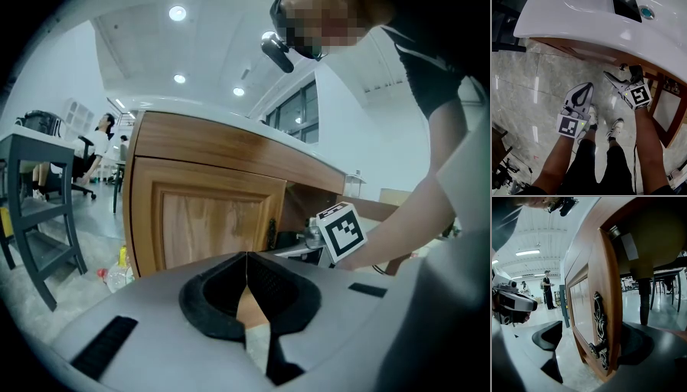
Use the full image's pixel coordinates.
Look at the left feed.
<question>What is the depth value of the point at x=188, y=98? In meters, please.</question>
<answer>Around 4.473 m.</answer>
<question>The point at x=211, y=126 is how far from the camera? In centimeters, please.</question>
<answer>Around 17.0 cm.</answer>
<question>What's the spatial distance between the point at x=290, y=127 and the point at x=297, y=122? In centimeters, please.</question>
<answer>Around 39.7 cm.</answer>
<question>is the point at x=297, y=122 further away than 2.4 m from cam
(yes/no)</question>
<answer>Yes.</answer>
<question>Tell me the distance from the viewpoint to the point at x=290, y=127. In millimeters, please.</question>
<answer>Around 3920 mm.</answer>
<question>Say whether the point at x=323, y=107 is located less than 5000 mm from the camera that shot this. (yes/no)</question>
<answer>Yes.</answer>
